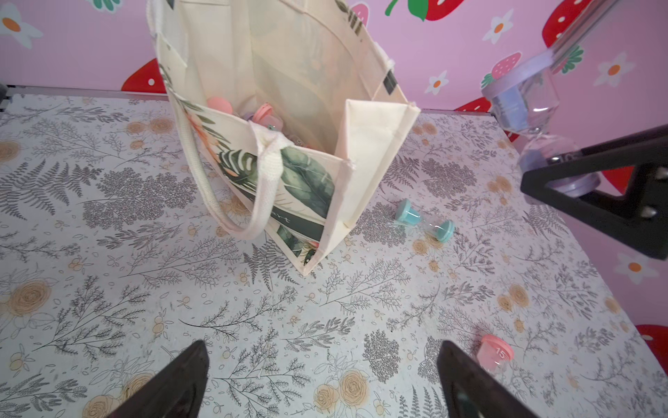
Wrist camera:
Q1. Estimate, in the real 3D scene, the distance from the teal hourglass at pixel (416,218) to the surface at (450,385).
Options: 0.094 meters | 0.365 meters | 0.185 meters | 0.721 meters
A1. 0.365 meters

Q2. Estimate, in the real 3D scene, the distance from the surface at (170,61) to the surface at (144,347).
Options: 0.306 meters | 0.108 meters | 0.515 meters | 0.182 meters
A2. 0.306 meters

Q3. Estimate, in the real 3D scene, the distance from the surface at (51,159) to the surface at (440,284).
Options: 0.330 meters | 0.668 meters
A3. 0.668 meters

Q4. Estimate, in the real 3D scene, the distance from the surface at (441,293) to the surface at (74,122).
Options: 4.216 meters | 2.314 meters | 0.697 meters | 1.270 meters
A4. 0.697 meters

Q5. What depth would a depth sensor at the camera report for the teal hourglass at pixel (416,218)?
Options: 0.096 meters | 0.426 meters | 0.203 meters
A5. 0.426 meters

